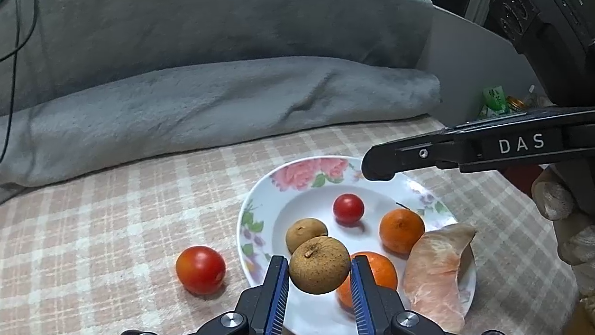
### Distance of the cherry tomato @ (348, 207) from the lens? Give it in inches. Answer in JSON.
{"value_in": 9.1}

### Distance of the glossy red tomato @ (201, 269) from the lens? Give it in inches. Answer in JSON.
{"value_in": 6.3}

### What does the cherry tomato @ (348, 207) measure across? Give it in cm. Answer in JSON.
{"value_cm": 2.6}

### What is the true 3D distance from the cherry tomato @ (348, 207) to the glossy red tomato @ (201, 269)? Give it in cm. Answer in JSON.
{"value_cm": 12.1}

